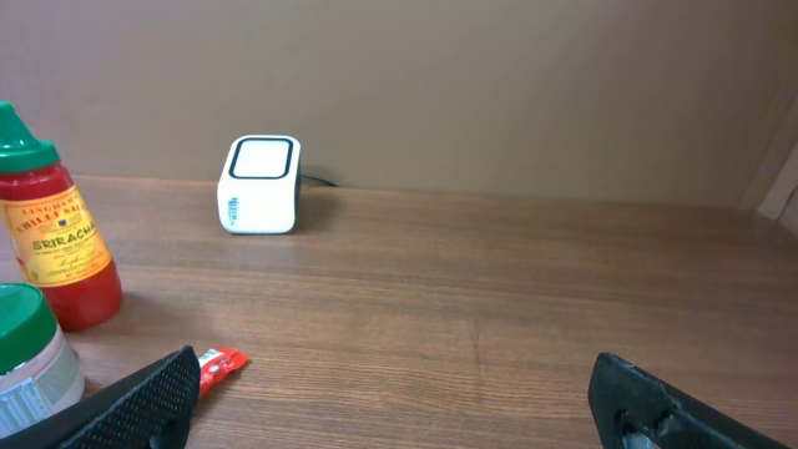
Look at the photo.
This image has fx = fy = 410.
**Question:** In a left-right flipped copy of this picture, which side would the red sauce bottle near (65, 260) be on relative to the white scanner, right or left?
**Answer:** right

**Question:** If this photo were printed on thin paper and viewed through the back against a light, would the red sauce bottle near (65, 260) appear to the right or left of the white scanner?
**Answer:** right

**Question:** Which way should the gripper drift, right or left, to bump into the thin red packet near (222, 361)?
**Answer:** left

**Question:** Towing the red sauce bottle near (65, 260) and the white scanner away from the lens together, is the red sauce bottle near (65, 260) the trailing one?
**Answer:** yes

**Question:** Which of the red sauce bottle near (65, 260) or the white scanner would a ball rolled straight from the camera at constant speed hit first, if aimed at each in turn?
**Answer:** the red sauce bottle

**Question:** Suppose two copies of the thin red packet near (222, 361) slid sideways at the same speed in opposite directions. Which way, right or left, is the one that exits the photo first going?
**Answer:** left

